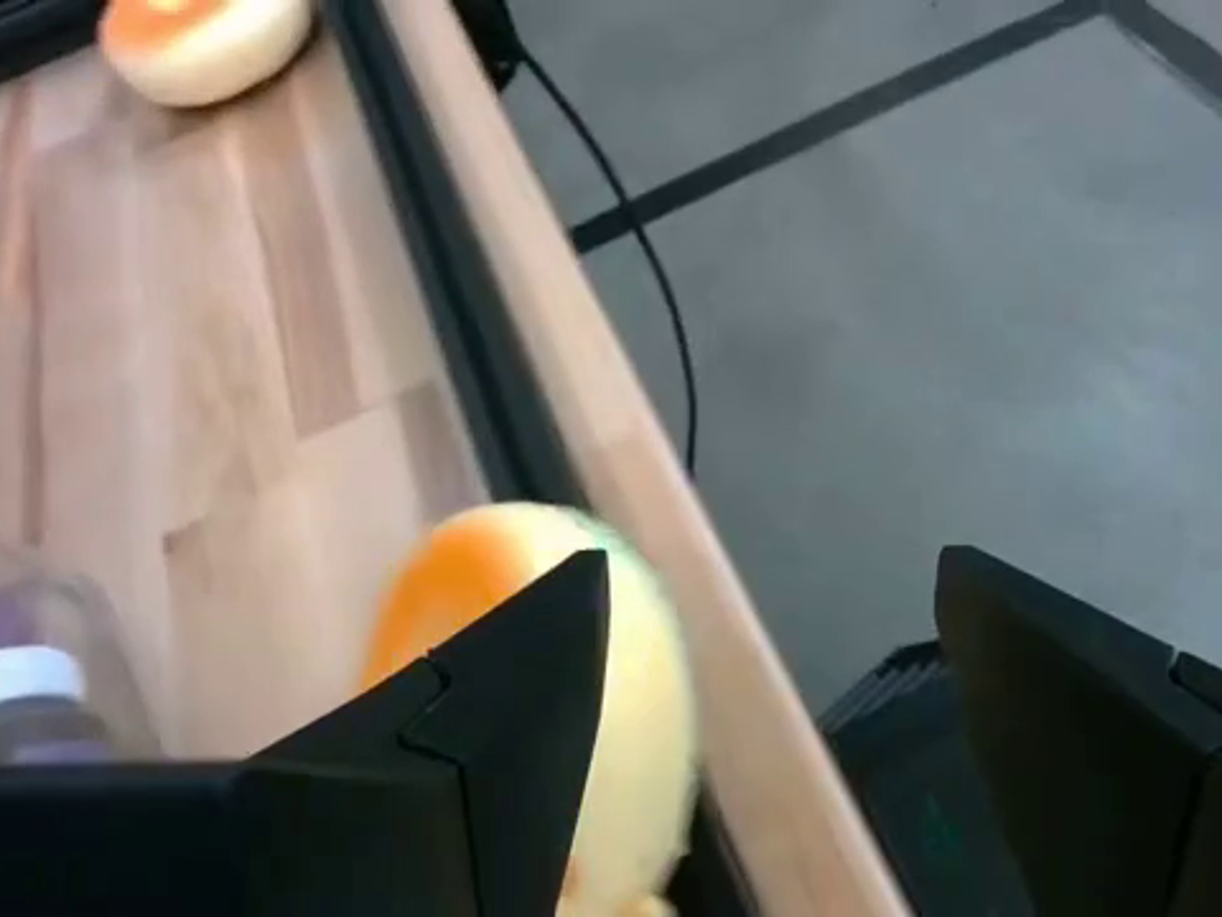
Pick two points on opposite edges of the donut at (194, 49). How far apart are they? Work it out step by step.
Real span ≈ 7.1 cm
Edge pixels: (103, 53), (294, 53)
Apparent span = 294 - 103 = 191 px
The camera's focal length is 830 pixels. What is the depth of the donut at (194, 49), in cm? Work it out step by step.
Depth = focal length * real span / apparent span = 830 * 7.1 / 191 = 30.9 cm
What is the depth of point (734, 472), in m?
1.134
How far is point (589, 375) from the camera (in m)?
0.229
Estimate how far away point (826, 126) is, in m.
1.420
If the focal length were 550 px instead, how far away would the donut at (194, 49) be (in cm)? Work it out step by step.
Depth = focal length * real span / apparent span = 550 * 7.1 / 191 = 20.4 cm
